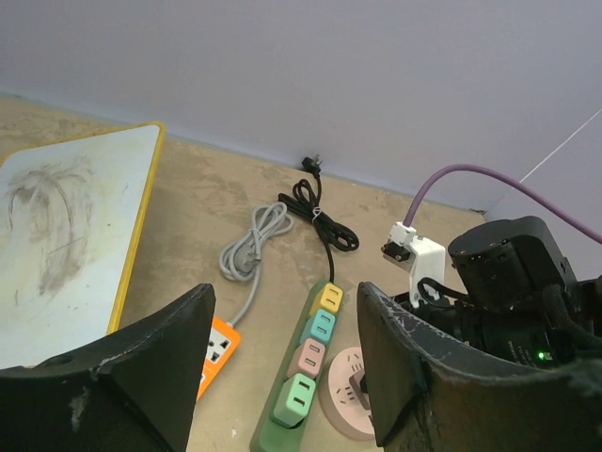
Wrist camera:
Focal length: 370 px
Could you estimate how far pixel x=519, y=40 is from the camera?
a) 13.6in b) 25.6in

b)

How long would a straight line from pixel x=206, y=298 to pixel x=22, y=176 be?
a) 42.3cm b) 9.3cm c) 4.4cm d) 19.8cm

a)

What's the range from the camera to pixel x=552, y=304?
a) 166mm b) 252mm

b)

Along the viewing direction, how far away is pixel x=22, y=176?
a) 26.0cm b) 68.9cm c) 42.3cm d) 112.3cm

c)

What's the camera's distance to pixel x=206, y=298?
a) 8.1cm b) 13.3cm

b)

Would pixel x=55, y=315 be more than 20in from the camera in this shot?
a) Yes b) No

b)

